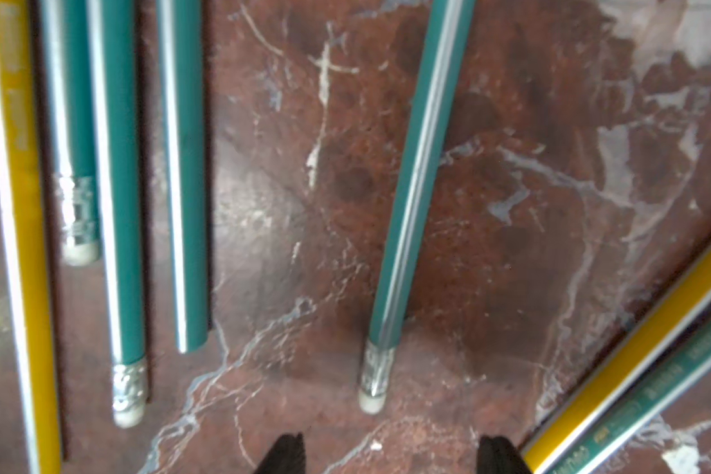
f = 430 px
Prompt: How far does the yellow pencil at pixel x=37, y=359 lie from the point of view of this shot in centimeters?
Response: About 10.3 cm

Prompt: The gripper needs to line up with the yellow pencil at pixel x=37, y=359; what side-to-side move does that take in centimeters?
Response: 8.4 cm to the left

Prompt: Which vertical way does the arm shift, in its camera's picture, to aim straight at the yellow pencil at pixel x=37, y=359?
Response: Up

